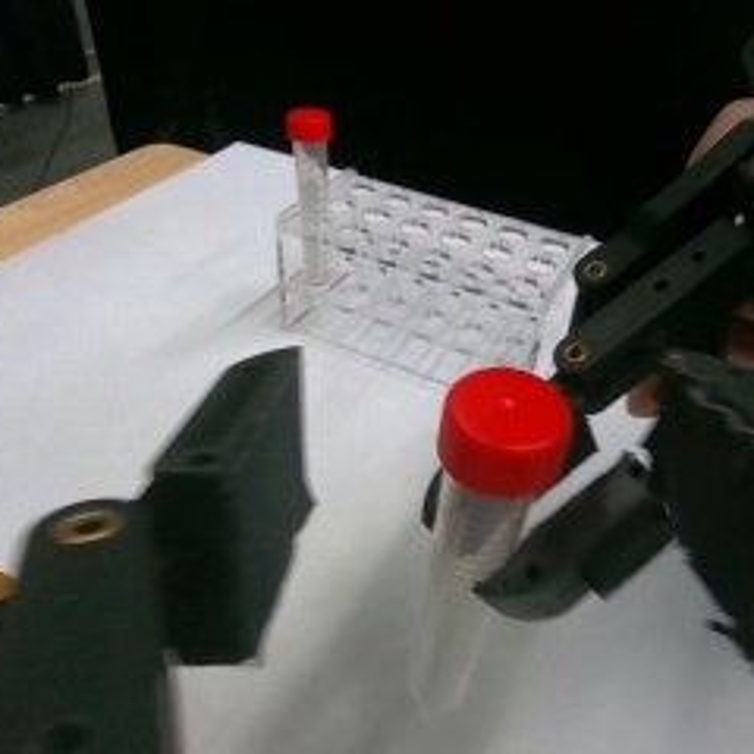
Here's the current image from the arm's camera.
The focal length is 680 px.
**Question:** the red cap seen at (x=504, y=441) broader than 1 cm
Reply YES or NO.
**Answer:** YES

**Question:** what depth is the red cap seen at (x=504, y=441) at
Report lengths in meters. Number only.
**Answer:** 0.105

